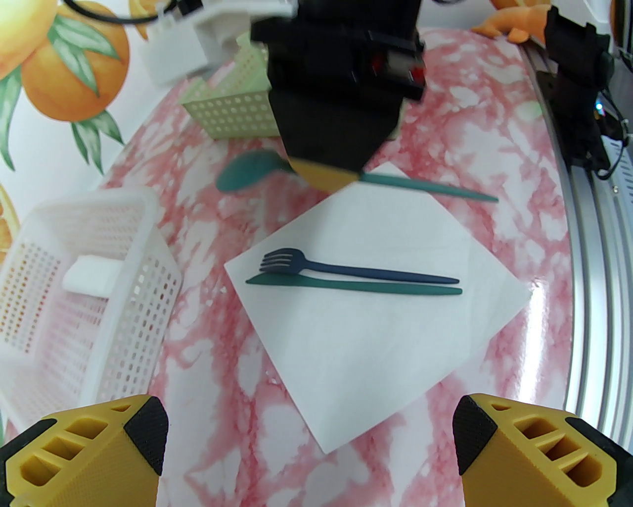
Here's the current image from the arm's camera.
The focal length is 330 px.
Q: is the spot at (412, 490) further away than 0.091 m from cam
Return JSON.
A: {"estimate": true}
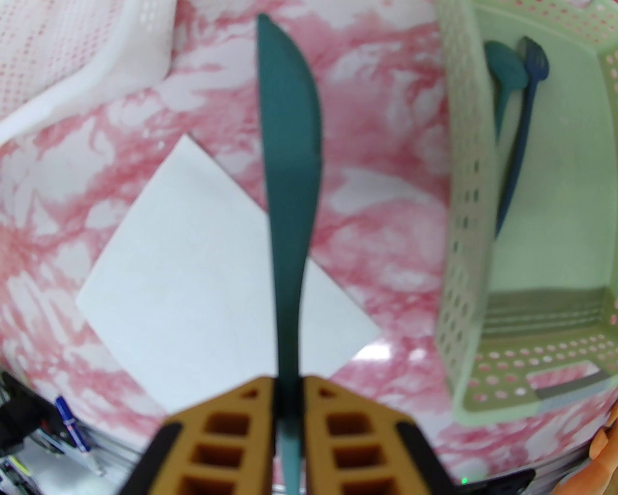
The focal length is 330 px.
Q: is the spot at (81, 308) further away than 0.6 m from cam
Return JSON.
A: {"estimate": false}
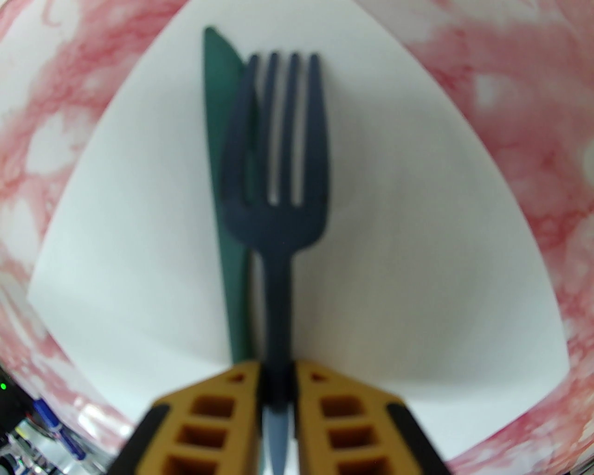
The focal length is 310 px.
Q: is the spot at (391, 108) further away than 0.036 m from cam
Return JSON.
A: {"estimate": true}
